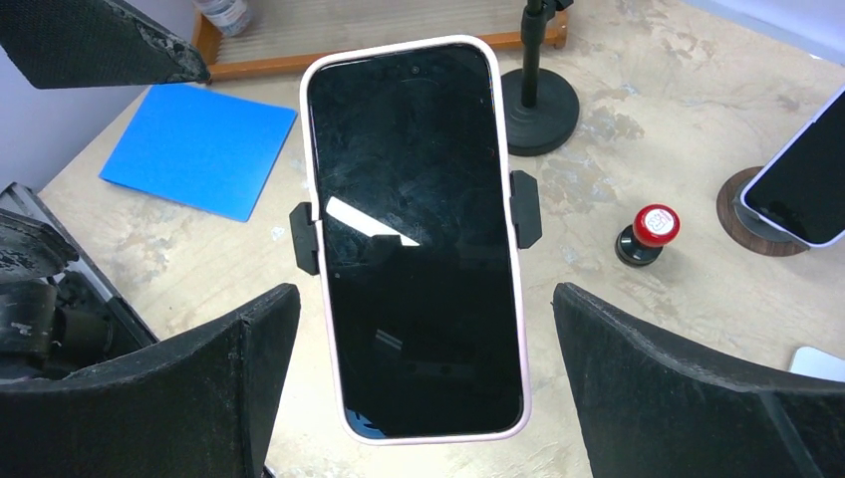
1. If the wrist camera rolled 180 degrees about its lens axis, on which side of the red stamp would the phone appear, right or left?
right
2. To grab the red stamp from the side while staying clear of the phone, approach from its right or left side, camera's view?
right
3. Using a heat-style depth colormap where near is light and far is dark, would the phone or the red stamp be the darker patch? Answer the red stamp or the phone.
the red stamp
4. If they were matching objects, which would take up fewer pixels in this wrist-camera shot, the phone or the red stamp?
the red stamp
